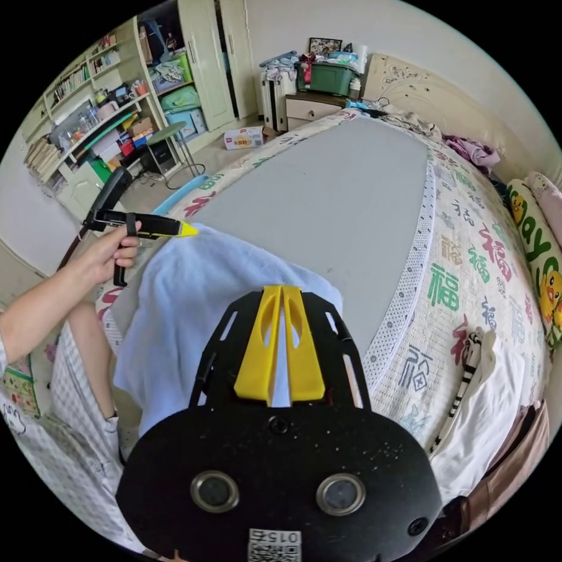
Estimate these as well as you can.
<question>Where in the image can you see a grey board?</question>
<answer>column 330, row 194</answer>
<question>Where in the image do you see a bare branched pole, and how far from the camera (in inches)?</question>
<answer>I can't find the bare branched pole in this picture.</answer>
